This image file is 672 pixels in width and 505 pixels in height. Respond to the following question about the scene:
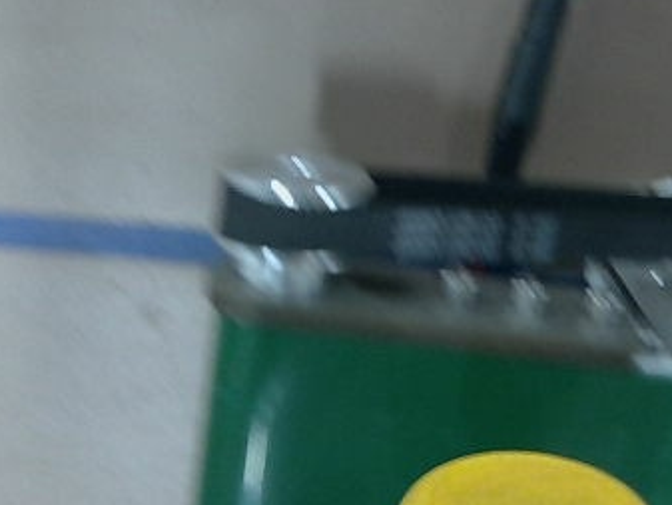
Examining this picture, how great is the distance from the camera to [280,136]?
231 millimetres

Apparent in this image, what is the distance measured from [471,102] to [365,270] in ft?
0.223

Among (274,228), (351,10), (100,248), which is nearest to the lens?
(274,228)

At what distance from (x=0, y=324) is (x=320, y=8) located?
0.117m

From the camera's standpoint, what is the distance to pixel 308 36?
0.731ft

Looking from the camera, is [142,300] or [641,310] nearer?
[641,310]

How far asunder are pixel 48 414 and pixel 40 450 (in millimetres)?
12

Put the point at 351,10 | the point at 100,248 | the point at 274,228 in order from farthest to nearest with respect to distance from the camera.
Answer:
1. the point at 100,248
2. the point at 351,10
3. the point at 274,228

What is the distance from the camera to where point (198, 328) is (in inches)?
9.84

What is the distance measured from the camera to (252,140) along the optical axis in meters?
0.232

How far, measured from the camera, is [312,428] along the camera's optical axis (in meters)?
0.177

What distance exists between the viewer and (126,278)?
24.6 cm

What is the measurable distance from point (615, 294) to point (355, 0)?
93 mm

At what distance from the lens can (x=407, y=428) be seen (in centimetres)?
17.6

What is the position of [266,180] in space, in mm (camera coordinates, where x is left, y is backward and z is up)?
(12, -166, 13)

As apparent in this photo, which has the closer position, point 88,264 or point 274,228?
point 274,228

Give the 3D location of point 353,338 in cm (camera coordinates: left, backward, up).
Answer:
(-0.3, -17.0, -1.6)

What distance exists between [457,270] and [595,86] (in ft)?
0.248

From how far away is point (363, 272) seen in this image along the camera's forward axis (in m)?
0.177

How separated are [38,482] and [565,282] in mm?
164

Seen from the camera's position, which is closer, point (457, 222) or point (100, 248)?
point (457, 222)

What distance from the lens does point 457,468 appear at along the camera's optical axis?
0.145 meters

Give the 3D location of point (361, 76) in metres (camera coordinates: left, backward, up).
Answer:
(-0.006, -0.225, 0.043)
